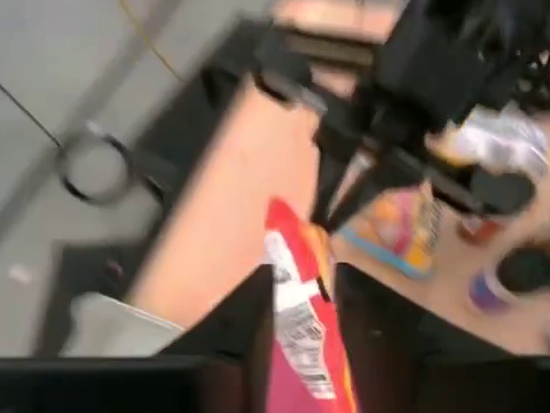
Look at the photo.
For this image, determine the depth of the point at (4, 294). Reply in plain English. The point at (4, 294) appears at a camera distance of 138.7 cm.
depth of the point at (488, 386)
Reply in plain English. The point at (488, 386) is at a depth of 4.2 cm.
Is the point at (29, 285) out past 200 cm from the camera? Nope
How far is the point at (366, 87) from me, looking through this camera? Reply in plain English. The picture puts the point at (366, 87) at a depth of 22.6 cm.
